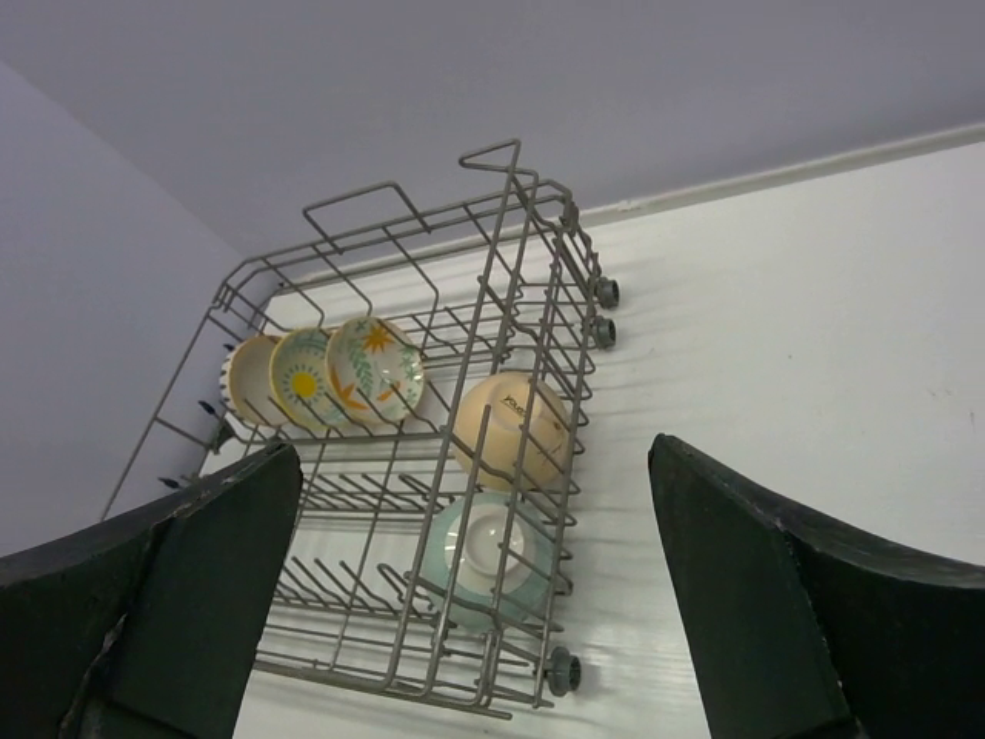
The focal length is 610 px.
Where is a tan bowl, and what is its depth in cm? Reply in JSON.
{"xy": [504, 391], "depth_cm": 51.4}
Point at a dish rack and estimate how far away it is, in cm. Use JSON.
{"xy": [354, 622], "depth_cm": 60.0}
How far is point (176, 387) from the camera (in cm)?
87.8
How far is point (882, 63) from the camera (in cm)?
55.2
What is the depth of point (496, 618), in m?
0.38
